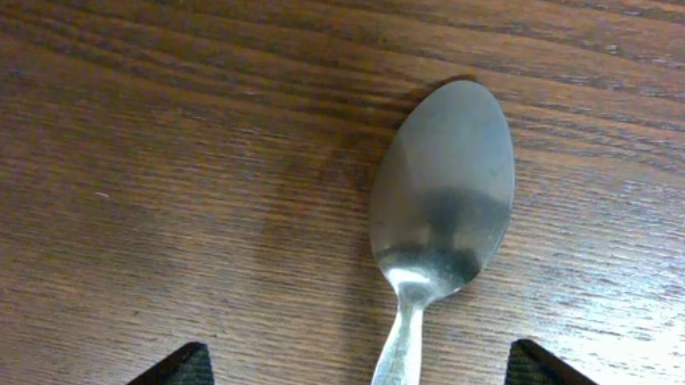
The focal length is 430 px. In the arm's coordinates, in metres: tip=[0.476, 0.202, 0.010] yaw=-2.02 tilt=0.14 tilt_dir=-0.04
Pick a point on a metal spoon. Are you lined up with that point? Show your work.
Metal spoon: at (442, 198)
Going straight down, the gripper lands at: (362, 320)
Error right in the picture ≈ 0.018 m
Error up in the picture ≈ 0.036 m
Picture right, in the arm's axes = (cos(yaw), sin(yaw)) = (cos(-2.02), sin(-2.02)) = (-0.434, -0.901)
Picture up, in the arm's axes = (-sin(yaw), cos(yaw)) = (0.901, -0.434)
Move = error right × picture right + error up × picture up = 0.018 × (-0.434, -0.901) + 0.036 × (0.901, -0.434) = (0.025, -0.032) m
New position = tip + move = (0.476, 0.202) + (0.025, -0.032) = (0.501, 0.170) m
Length of the move = √(0.025² + (-0.032)²) = 0.041 m
Lined up (within 0.02 m)? 0.041 ≥ 0.02, so no
